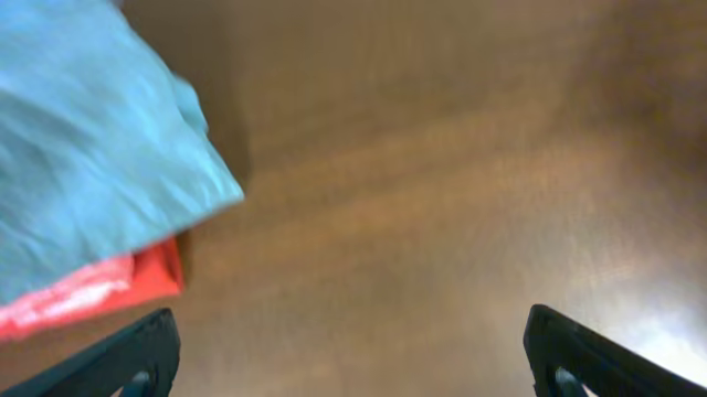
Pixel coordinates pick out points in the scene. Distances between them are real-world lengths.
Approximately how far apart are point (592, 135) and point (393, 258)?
20.0 centimetres

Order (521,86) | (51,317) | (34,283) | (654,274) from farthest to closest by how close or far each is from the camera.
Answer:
(521,86)
(654,274)
(51,317)
(34,283)

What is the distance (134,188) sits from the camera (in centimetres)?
23.0

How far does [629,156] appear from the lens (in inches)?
11.69

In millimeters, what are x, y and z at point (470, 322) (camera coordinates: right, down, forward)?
(87, 93, 270)

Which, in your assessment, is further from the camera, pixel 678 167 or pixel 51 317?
pixel 678 167

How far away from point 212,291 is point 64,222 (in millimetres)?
113

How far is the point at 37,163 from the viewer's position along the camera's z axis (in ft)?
0.645

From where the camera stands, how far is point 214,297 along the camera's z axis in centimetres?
28.3

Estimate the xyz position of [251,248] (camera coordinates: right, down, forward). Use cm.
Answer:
(-8.4, 4.0, 29.1)

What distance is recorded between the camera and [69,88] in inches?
8.43

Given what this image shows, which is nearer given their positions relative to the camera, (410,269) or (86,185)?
(86,185)

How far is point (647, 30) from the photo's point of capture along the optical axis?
12.78 inches

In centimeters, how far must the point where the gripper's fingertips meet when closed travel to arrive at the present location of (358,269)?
18.9

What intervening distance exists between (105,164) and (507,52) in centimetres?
33.2

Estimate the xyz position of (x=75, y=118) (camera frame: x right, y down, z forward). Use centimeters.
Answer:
(-16.7, -4.9, 21.2)

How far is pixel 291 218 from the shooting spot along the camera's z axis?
11.63 inches

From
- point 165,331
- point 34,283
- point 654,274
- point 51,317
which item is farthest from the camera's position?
point 654,274

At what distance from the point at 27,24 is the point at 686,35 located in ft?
1.695

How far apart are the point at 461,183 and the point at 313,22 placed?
0.207 m

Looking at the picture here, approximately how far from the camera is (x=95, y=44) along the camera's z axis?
231 millimetres

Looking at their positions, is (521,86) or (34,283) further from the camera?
(521,86)

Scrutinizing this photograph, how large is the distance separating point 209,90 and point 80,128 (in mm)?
133

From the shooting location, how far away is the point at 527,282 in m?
0.276

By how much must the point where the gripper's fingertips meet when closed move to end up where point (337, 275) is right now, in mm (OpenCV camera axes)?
(-13, 26, 188)

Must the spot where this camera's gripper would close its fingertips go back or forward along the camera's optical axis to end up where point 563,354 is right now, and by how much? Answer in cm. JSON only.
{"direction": "back", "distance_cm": 1.7}

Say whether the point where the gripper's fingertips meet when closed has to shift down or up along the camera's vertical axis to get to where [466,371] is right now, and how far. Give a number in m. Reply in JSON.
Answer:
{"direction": "down", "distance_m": 0.093}
